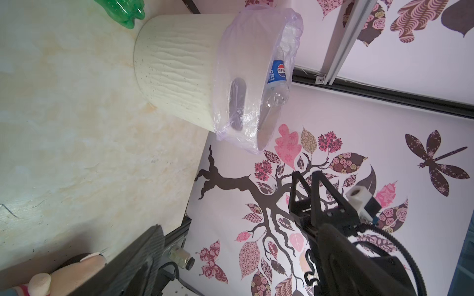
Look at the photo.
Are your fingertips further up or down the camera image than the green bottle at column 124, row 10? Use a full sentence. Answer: The fingertips are further down in the camera image.
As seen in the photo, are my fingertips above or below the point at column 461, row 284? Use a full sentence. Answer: In the photo, the fingertips are above the point at column 461, row 284.
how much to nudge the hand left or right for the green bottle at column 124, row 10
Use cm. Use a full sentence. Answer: The lateral move that lines the hand up with the green bottle at column 124, row 10 is 19.0 centimeters left.
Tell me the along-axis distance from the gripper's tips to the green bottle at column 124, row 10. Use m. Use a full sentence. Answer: The forward distance from the fingertips along the gripper's pointing direction to the green bottle at column 124, row 10 is 0.280 meters.
